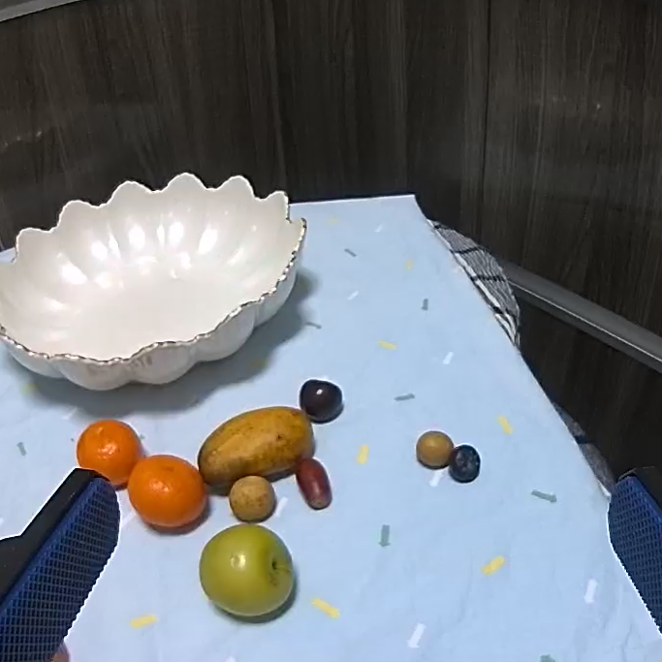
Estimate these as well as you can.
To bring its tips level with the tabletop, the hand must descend 19 centimetres.
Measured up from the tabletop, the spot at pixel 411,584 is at 0 centimetres.
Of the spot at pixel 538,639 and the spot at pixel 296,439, the spot at pixel 538,639 is lower.
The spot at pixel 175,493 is 3 centimetres above the tabletop.
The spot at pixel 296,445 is 2 centimetres above the tabletop.
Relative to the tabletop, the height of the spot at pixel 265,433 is 3 centimetres.
